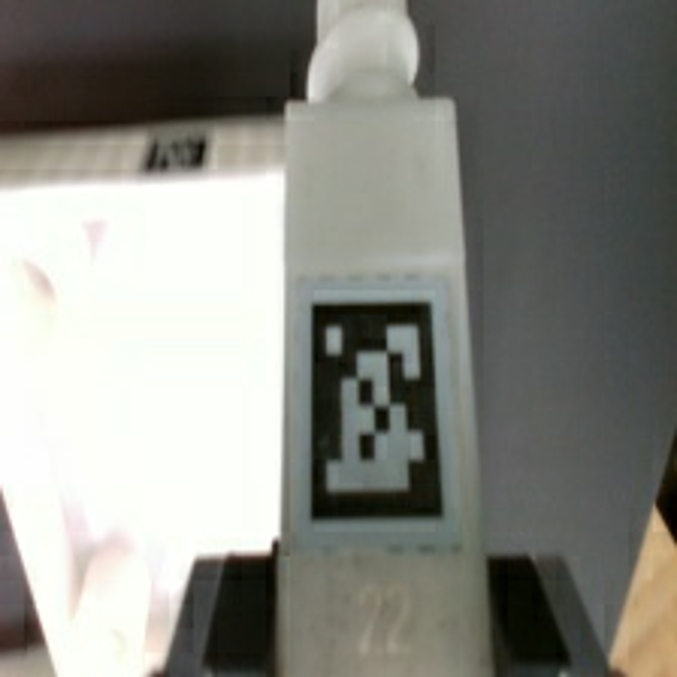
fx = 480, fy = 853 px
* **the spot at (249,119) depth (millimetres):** 186
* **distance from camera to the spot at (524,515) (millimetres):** 273
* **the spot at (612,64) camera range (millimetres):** 201
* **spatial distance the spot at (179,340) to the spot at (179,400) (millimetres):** 19
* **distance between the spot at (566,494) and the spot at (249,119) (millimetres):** 209
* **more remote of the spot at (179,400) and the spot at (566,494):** spot at (566,494)
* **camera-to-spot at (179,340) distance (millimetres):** 212
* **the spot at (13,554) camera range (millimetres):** 237
